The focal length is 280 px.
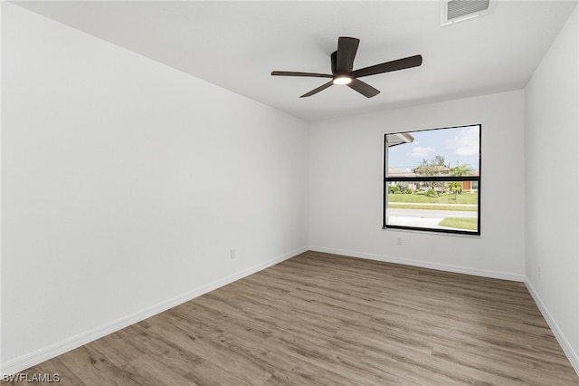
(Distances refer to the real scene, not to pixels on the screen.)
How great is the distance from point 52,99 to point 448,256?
16.3 feet

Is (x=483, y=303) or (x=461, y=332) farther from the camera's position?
(x=483, y=303)

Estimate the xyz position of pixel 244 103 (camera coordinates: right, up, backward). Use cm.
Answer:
(-63, 126, -391)

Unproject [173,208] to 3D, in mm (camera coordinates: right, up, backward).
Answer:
(-1243, -169, -2967)

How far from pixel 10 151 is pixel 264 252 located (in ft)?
10.3

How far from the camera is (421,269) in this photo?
4.25 metres

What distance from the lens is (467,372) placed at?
1.92 m

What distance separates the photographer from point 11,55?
1.90 metres

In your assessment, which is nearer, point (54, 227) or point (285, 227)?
point (54, 227)

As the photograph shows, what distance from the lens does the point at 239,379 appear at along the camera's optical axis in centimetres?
187

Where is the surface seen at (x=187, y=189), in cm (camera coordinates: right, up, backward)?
(-115, 4, -313)

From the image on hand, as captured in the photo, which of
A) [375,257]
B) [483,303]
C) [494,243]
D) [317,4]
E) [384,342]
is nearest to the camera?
[317,4]

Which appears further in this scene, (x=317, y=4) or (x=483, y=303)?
(x=483, y=303)

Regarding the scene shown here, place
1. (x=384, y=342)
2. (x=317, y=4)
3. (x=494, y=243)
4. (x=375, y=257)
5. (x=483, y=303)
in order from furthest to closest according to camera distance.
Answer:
(x=375, y=257) > (x=494, y=243) > (x=483, y=303) > (x=384, y=342) > (x=317, y=4)

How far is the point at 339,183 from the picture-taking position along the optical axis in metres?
5.11

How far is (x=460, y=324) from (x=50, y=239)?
353cm

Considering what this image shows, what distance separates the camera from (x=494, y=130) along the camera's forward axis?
3.82 metres

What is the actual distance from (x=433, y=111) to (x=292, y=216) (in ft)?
9.25

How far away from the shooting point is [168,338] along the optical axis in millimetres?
2359

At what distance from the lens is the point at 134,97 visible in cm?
262

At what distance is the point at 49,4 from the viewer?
1.92m

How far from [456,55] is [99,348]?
4.05 meters

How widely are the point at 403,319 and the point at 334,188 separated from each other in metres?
2.82
